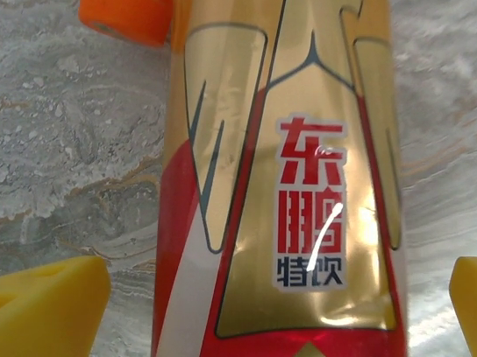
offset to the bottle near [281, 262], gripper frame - 0.0 inches to the right, 0.7 inches up, 0.5 inches back.
